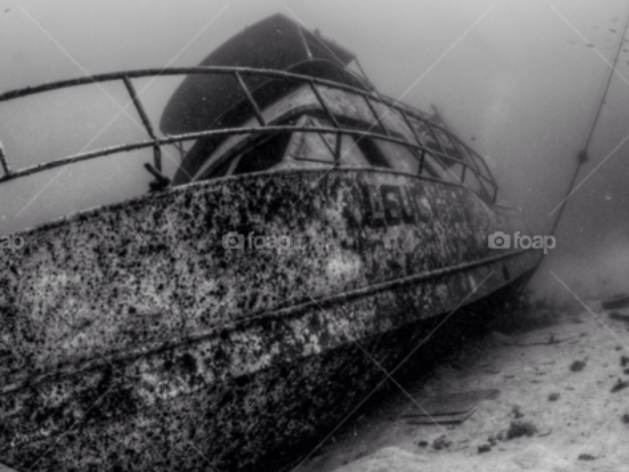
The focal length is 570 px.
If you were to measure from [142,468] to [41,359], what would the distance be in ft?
3.36

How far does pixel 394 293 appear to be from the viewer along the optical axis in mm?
5037

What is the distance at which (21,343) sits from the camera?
332 cm

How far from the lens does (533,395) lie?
17.2ft

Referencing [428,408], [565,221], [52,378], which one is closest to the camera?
[52,378]

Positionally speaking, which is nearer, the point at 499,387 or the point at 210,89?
the point at 499,387

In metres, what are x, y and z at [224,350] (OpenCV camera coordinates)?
(-0.64, 0.80, 3.84)

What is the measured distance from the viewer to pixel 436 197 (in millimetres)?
6390

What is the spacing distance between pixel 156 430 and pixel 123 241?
129cm

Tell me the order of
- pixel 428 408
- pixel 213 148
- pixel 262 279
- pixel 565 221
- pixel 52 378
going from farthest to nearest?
pixel 565 221 > pixel 213 148 > pixel 428 408 > pixel 262 279 > pixel 52 378

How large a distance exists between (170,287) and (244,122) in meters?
4.72

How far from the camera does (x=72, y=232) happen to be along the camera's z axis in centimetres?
350

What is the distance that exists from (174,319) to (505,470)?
228 cm

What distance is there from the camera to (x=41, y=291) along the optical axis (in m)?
3.39

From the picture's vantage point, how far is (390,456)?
418 centimetres

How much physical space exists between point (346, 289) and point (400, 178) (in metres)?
1.65

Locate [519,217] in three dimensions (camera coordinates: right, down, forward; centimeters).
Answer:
(315, -27, 960)

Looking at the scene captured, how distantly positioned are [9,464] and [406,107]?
629 centimetres

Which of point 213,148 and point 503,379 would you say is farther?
point 213,148

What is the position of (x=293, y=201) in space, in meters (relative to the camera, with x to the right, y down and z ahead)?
(-0.19, -0.26, 4.47)

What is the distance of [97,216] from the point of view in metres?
3.57

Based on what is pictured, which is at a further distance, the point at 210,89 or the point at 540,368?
the point at 210,89

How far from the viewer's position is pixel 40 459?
132 inches
